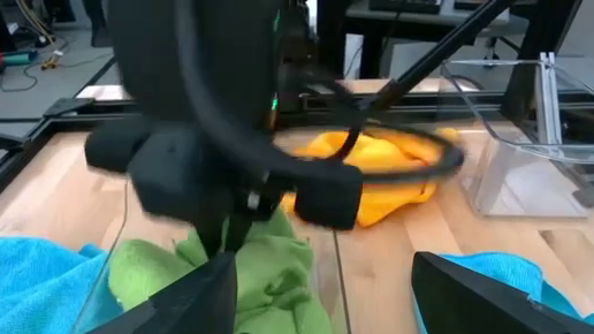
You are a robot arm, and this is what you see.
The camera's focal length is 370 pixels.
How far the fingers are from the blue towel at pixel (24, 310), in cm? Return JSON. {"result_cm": 27.0}
